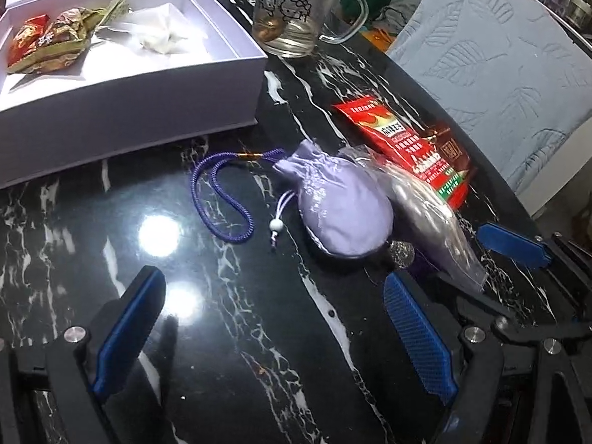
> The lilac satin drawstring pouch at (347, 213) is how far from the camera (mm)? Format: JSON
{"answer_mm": 161}
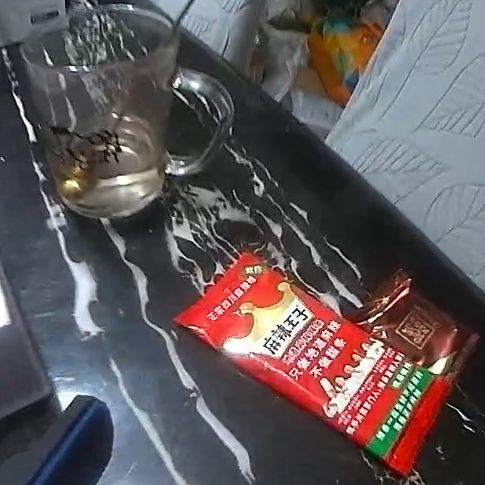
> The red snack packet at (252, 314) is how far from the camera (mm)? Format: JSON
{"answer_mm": 247}
